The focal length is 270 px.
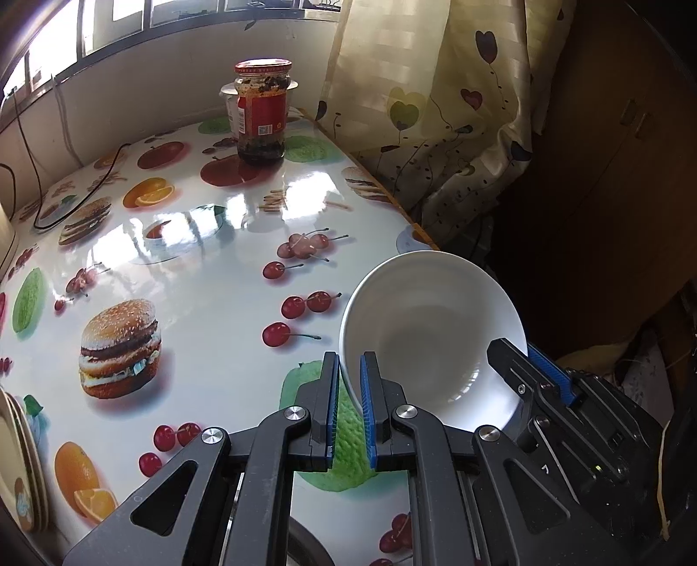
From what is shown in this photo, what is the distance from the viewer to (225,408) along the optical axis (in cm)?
15.3

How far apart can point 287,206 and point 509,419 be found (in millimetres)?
266

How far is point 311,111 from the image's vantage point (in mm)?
475

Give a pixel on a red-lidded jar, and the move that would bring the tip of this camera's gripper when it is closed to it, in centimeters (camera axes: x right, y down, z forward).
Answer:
[262, 112], offset (-9.6, -23.9, 11.4)

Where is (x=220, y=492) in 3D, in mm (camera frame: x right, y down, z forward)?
(-34, 53, 50)

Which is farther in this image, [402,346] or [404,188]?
[404,188]

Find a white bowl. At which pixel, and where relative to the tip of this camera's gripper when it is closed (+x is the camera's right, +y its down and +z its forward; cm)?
(428,330), offset (5.3, -1.0, 3.4)

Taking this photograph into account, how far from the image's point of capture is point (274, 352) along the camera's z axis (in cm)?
18.0

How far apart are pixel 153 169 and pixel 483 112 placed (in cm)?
58.5

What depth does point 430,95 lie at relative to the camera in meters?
0.36

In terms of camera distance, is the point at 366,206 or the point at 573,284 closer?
the point at 366,206

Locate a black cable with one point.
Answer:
[71,212]

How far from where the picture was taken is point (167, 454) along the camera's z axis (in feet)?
0.41

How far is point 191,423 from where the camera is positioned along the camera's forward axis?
0.462 feet

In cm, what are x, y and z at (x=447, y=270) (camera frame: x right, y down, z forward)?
(6.1, -1.3, 15.5)

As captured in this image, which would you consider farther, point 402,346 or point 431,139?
point 431,139

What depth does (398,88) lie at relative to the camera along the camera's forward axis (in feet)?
1.08

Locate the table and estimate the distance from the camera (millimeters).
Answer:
(209, 261), 212 millimeters

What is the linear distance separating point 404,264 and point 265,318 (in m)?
0.11

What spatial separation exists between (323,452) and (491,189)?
0.49 m

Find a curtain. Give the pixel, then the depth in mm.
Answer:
(436, 109), 372 mm

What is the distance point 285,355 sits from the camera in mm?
181
